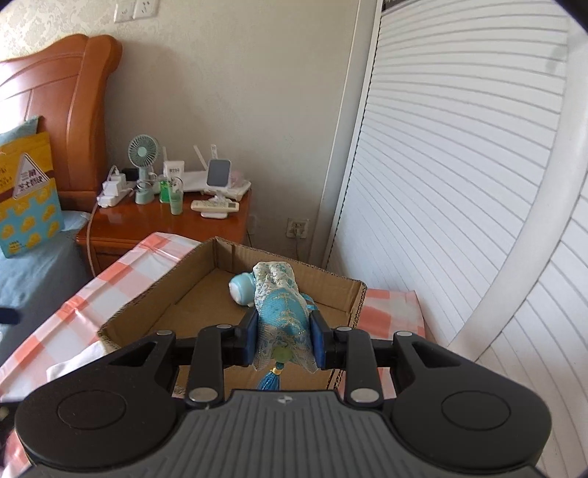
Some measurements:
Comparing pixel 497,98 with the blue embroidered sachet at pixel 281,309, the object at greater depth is pixel 497,98.
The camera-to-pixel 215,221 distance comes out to 28.2 inches.
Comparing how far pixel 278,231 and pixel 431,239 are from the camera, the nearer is pixel 431,239.
